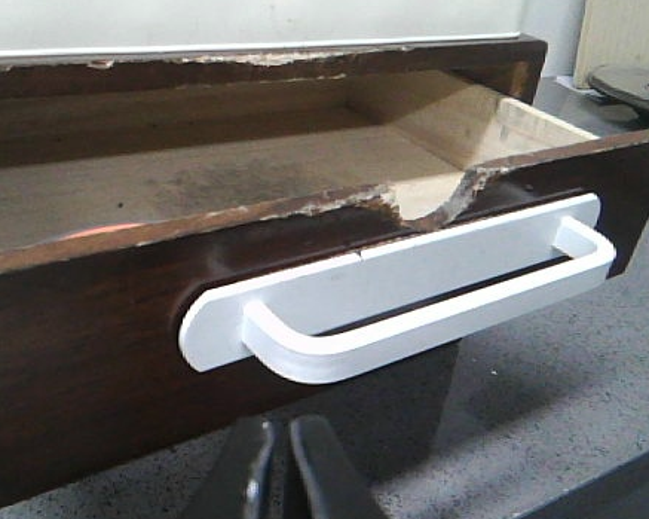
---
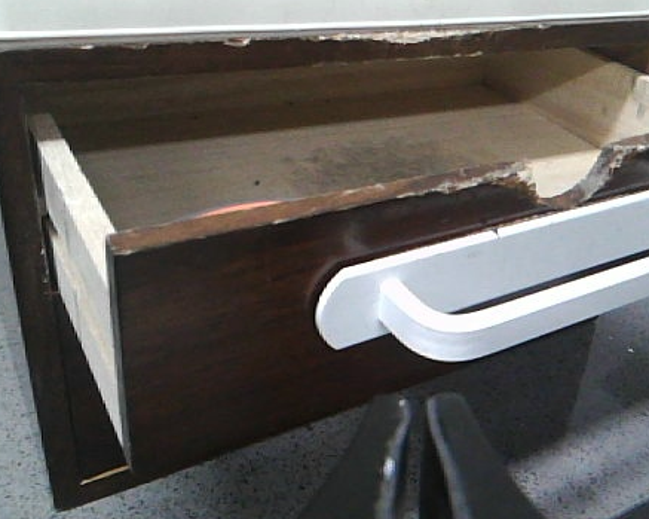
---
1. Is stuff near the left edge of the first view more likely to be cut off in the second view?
no
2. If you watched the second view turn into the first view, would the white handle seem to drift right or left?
left
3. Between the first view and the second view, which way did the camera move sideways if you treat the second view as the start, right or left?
right
